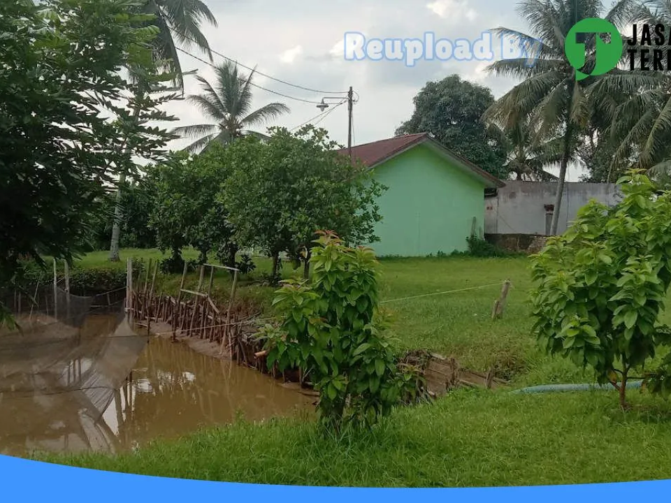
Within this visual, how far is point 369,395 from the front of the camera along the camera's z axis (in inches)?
173

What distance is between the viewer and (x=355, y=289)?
4.22m

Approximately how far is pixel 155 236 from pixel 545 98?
11990 millimetres

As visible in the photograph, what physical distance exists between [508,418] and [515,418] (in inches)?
2.3

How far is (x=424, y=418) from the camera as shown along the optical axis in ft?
19.2

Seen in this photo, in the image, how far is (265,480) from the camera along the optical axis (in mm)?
4096

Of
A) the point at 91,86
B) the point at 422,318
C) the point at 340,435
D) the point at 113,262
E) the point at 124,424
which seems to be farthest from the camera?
the point at 113,262

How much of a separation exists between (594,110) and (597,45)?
8.14ft

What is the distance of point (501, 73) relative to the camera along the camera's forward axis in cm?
2213

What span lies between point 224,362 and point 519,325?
508 centimetres

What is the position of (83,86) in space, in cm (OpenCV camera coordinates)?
(-146, -96, 388)

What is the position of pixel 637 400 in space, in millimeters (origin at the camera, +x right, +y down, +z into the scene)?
(2562, 1271, 5949)

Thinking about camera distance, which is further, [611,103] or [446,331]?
[611,103]

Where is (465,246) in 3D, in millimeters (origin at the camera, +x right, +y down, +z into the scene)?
(4435, -179, 23643)

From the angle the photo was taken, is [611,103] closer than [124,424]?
No

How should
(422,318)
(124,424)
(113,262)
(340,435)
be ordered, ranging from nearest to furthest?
(340,435) < (124,424) < (422,318) < (113,262)

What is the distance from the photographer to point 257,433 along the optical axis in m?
5.14

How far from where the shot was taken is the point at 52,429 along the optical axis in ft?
25.1

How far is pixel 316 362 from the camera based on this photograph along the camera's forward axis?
4285 millimetres

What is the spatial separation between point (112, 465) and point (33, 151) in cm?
208

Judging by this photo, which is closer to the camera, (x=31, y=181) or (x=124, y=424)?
(x=31, y=181)

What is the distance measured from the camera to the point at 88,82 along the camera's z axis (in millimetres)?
3885

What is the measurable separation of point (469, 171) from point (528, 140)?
254 centimetres
